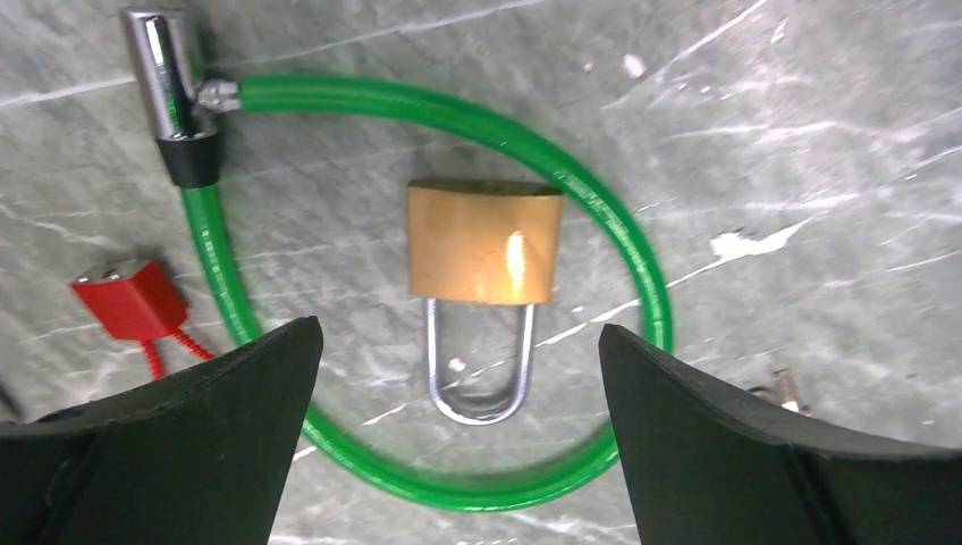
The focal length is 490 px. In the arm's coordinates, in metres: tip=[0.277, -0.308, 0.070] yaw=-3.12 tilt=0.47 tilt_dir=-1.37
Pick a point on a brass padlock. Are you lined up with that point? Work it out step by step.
Brass padlock: pixel (482, 221)
Spot straight below the gripper: (473, 278)
Offset right in the picture ≈ 0.003 m
Offset up in the picture ≈ 0.022 m
Picture right, in the arm's axes = (cos(yaw), sin(yaw)) = (cos(-3.12), sin(-3.12)) = (-1.000, -0.022)
Picture up, in the arm's axes = (-sin(yaw), cos(yaw)) = (0.022, -1.000)
Move = offset right × picture right + offset up × picture up = 0.003 × (-1.000, -0.022) + 0.022 × (0.022, -1.000) = (-0.003, -0.022) m
Target = tip + move = (0.277, -0.308) + (-0.003, -0.022) = (0.274, -0.330) m
Distance to move = √((-0.003)² + (-0.022)²) = 0.022 m
Lined up (within 0.02 m)? 0.022 ≥ 0.02, so no
